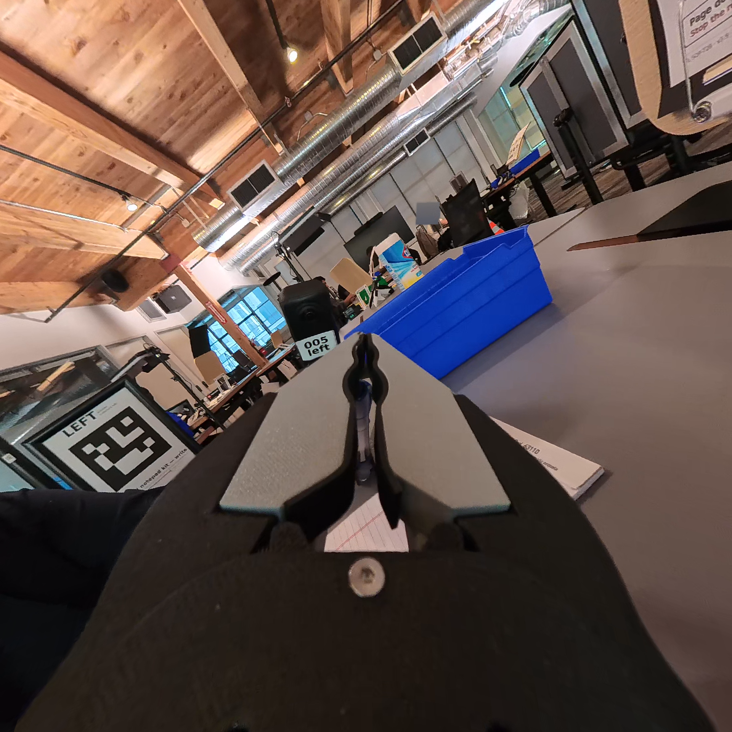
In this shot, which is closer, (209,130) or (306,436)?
(306,436)

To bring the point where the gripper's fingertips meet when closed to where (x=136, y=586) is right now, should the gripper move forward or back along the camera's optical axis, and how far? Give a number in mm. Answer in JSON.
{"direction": "back", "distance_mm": 101}

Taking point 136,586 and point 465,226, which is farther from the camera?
point 465,226

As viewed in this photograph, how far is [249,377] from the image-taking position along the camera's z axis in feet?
9.29

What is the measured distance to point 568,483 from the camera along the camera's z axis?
0.18 metres

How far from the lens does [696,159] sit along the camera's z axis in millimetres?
2013

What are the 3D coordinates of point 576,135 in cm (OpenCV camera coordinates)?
(58.8, -64.2, 85.7)

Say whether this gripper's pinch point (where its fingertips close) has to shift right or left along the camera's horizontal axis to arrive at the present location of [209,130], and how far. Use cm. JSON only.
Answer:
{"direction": "left", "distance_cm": 185.4}

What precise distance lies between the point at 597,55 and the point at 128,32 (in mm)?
3354

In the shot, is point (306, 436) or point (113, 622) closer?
point (113, 622)

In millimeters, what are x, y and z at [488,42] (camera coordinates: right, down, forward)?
(1879, -4950, 4694)

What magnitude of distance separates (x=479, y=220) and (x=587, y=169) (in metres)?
1.40

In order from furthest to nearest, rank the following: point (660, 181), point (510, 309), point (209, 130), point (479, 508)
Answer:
point (209, 130) > point (660, 181) > point (510, 309) > point (479, 508)

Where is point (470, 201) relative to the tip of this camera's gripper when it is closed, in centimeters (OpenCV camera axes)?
(75.6, -117.7, 207.2)

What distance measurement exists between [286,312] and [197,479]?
21.8cm

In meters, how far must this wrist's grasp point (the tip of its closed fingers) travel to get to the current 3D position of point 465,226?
2.52

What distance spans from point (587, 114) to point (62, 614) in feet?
4.47

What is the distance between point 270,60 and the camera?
3.33 metres

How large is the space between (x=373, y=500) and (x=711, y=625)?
0.22 m

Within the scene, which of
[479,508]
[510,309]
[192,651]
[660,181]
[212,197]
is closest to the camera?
[192,651]

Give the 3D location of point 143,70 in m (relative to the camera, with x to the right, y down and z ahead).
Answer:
(-1.890, -2.504, 2.605)

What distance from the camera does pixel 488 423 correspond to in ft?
0.28

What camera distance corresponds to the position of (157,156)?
329.3 centimetres

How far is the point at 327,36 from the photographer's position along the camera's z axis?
11.634 feet

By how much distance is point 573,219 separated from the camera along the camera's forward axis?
2.115 feet

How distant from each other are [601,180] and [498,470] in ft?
18.03

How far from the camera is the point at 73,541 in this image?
36.8 cm
